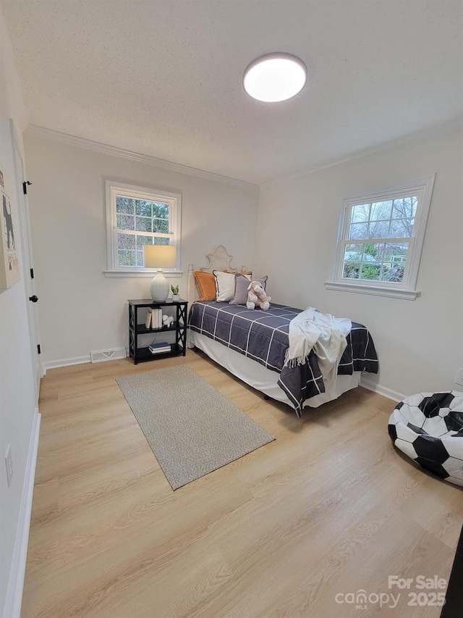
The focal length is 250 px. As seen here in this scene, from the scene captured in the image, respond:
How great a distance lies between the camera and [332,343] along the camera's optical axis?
216 centimetres

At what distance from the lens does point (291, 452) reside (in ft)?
5.79

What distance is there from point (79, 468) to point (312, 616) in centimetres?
138

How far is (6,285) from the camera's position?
1024 mm

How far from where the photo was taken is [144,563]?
1.09 meters

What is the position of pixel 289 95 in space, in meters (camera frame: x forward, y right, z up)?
(1.70, 0.39, 1.44)

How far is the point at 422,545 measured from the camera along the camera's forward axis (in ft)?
3.97

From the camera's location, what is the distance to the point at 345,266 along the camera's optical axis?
299 cm

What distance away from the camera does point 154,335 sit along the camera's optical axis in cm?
342

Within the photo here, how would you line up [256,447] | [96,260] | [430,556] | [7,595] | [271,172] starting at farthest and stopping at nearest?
1. [271,172]
2. [96,260]
3. [256,447]
4. [430,556]
5. [7,595]

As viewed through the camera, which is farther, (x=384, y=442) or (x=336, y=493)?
(x=384, y=442)

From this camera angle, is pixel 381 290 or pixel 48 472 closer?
pixel 48 472

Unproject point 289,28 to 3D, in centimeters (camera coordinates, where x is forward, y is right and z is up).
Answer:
(130, 30, 145)

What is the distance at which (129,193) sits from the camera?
9.88 feet

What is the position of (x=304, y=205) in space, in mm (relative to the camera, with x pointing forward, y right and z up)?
(3363, 971, 1381)

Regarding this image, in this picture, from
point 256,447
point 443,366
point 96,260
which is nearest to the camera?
point 256,447

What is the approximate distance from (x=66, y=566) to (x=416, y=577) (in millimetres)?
1487

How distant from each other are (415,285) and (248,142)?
7.04ft

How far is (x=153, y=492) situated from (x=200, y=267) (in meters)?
2.81

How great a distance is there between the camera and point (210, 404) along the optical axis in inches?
89.2

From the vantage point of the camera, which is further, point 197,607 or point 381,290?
point 381,290

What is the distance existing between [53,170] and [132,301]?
154 centimetres

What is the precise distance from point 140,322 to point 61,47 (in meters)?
2.51
